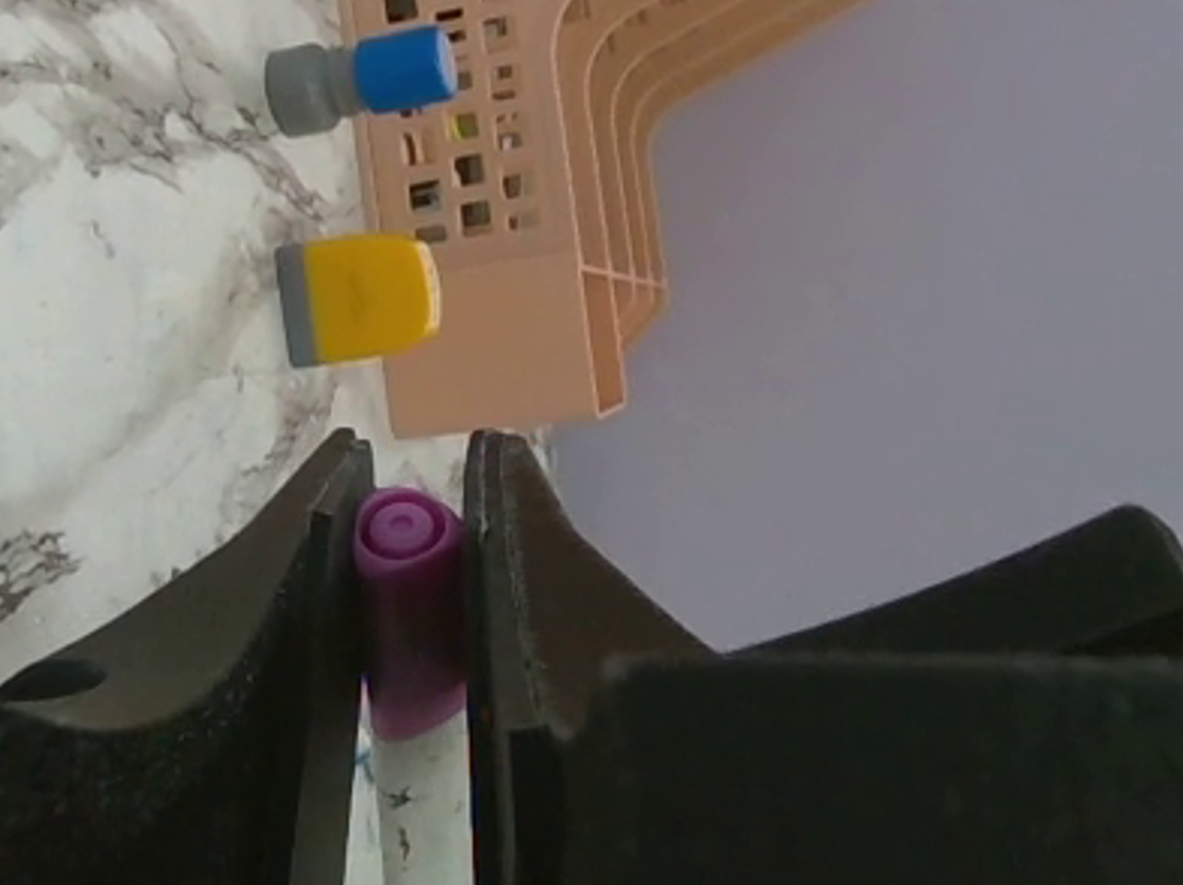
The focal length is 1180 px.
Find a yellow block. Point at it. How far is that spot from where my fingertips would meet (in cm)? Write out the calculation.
Where the fingertips would meet: pixel (420, 458), depth ≈ 14.9 cm
Yellow block: pixel (359, 299), depth ≈ 40.3 cm
Forward = object depth - fingertip depth = 40.3 - 14.9 = 25.4 cm
Right of the fingertips ≈ -3.3 cm
Down from the fingertips ≈ -2.2 cm
Distance = √(forward² + right² + down²) = √(25.4² + (-3.3)² + (-2.2)²) = 25.7 cm
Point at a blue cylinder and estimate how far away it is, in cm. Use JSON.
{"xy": [365, 76], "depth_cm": 41.5}
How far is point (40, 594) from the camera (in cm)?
26.4
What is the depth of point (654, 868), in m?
0.033
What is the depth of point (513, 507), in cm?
11.3
